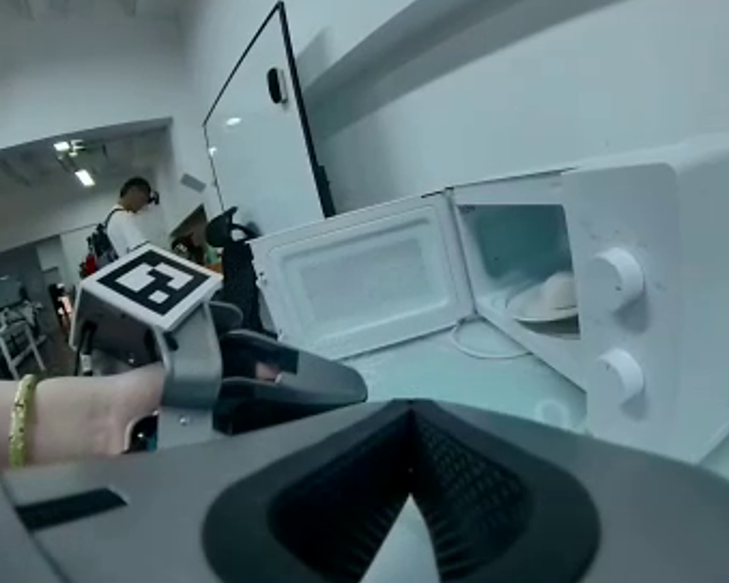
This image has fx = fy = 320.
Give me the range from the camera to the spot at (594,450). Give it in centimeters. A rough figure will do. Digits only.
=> 7
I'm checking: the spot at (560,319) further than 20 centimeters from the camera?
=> yep
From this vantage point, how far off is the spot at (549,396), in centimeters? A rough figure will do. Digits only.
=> 36
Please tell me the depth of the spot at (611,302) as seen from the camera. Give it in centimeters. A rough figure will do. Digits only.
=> 17
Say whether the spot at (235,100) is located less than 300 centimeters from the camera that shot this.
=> yep
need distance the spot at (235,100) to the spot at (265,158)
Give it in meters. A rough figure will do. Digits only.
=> 0.39
